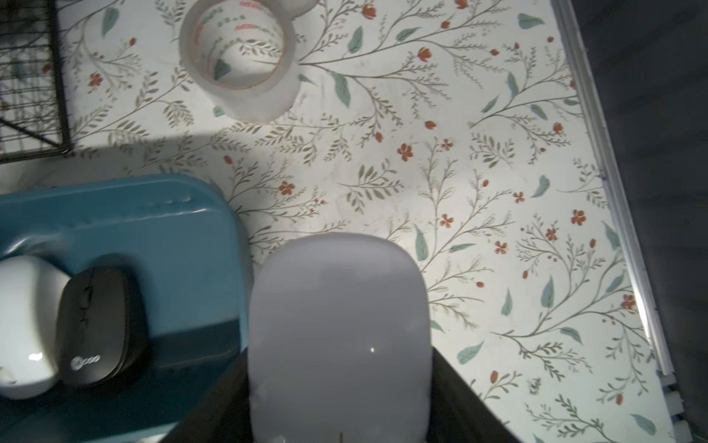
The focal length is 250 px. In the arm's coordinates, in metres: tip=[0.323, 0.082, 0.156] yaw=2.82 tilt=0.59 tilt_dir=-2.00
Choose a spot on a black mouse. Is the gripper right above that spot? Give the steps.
Black mouse: at (101, 328)
Spot straight below the gripper: (345, 359)
Offset right in the picture ≈ -0.188 m
Offset up in the picture ≈ -0.021 m (as if seen from straight overhead; perspective puts the point's pixel above the landing spot)
Picture right, in the arm's axes = (cos(yaw), sin(yaw)) = (cos(2.82), sin(2.82)) = (-0.949, 0.316)
Picture up, in the arm's axes = (-sin(yaw), cos(yaw)) = (-0.316, -0.949)
Move = offset right × picture right + offset up × picture up = -0.188 × (-0.949, 0.316) + (-0.021) × (-0.316, -0.949) = (0.185, -0.039) m
Goal = tip + move = (0.323, 0.082) + (0.185, -0.039) = (0.508, 0.043) m
Distance to move = √(0.185² + (-0.039)²) = 0.189 m
Lined up (within 0.02 m)? 0.189 ≥ 0.02, so no
